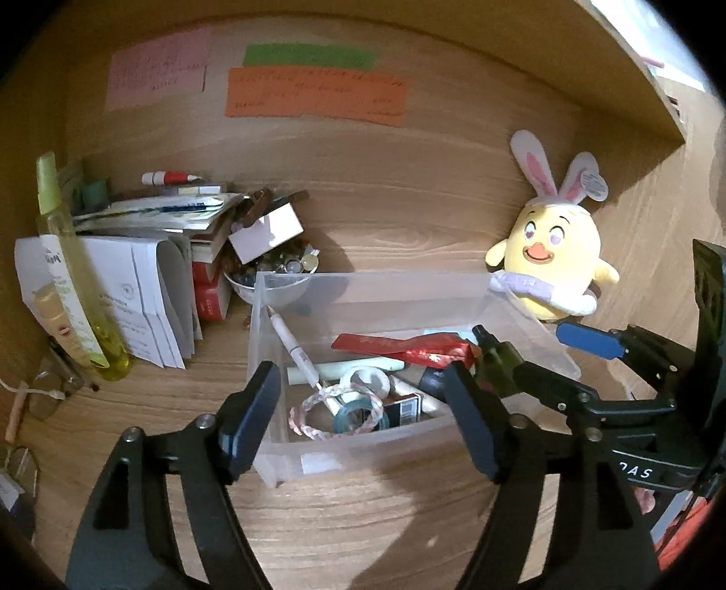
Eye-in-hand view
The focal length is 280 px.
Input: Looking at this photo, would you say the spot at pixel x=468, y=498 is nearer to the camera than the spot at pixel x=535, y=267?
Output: Yes.
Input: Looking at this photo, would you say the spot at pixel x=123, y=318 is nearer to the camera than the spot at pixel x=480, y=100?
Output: Yes.
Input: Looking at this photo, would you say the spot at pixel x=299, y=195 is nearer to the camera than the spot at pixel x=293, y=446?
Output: No.
